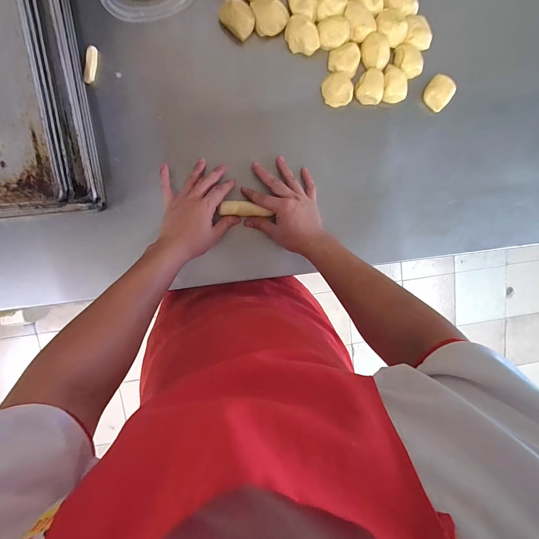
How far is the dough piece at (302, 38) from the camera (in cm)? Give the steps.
Edge pixels: (302, 14), (302, 54)
Actual span: about 6.8 cm
Apparent span = 54 - 14 = 40 px
Focal length: about 280 px
Depth = focal length * actual span / apparent span = 280 * 6.8 / 40 = 47.6 cm
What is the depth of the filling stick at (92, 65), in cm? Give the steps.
Edge pixels: (93, 45), (89, 85)
Actual span: about 6.3 cm
Apparent span = sqrt((93 - 89)^2 + (85 - 45)^2) = 40 px
Depth = focal length * actual span / apparent span = 280 * 6.3 / 40 = 44.1 cm
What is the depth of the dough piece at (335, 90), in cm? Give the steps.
Edge pixels: (336, 72), (336, 108)
Actual span: about 6.2 cm
Apparent span = 108 - 72 = 36 px
Depth = focal length * actual span / apparent span = 280 * 6.2 / 36 = 48.2 cm
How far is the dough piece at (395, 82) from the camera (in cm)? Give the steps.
Edge pixels: (394, 65), (390, 104)
Actual span: about 6.9 cm
Apparent span = sqrt((394 - 390)^2 + (104 - 65)^2) = 39 px
Depth = focal length * actual span / apparent span = 280 * 6.9 / 39 = 49.5 cm
